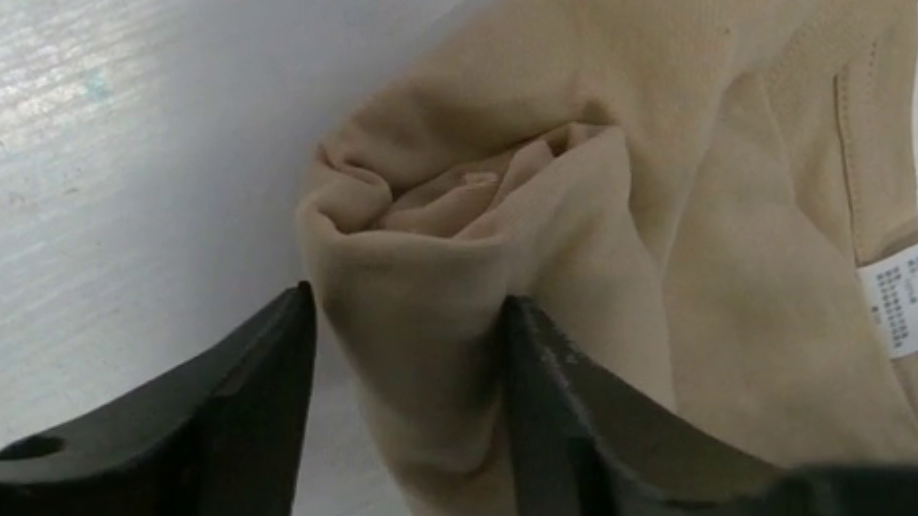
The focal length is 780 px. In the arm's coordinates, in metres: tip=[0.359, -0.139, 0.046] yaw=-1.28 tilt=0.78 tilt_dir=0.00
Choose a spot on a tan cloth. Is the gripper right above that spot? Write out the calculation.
Tan cloth: pixel (662, 144)
Spot straight below the gripper: (408, 310)
Gap right in the picture: about 0.060 m
Gap up in the picture: about 0.031 m
Picture right, in the arm's axes = (cos(yaw), sin(yaw)) = (cos(-1.28), sin(-1.28)) = (0.287, -0.958)
Picture up, in the arm's axes = (-sin(yaw), cos(yaw)) = (0.958, 0.287)
Move = gap right * picture right + gap up * picture up = 0.060 * (0.287, -0.958) + 0.031 * (0.958, 0.287) = (0.047, -0.049) m
New position = tip + move = (0.359, -0.139) + (0.047, -0.049) = (0.406, -0.188) m
Length of the move = sqrt(0.047^2 + (-0.049)^2) = 0.068 m
Lined up (within 0.02 m)? 0.068 >= 0.02, so no
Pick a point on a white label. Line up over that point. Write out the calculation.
White label: pixel (917, 291)
Spot straight below the gripper: (408, 310)
Gap right in the picture: about 0.162 m
Gap up in the picture: about -0.014 m, after correcting for the viewing angle (in raw pixels, the point is above the landing spot)
Picture right, in the arm's axes = (cos(yaw), sin(yaw)) = (cos(-1.28), sin(-1.28)) = (0.287, -0.958)
Picture up, in the arm's axes = (-sin(yaw), cos(yaw)) = (0.958, 0.287)
Move = gap right * picture right + gap up * picture up = 0.162 * (0.287, -0.958) + (-0.014) * (0.958, 0.287) = (0.033, -0.159) m
New position = tip + move = (0.359, -0.139) + (0.033, -0.159) = (0.392, -0.298) m
Length of the move = sqrt(0.033^2 + (-0.159)^2) = 0.162 m
Lined up to begin with (within 0.02 m)? 0.162 >= 0.02, so no
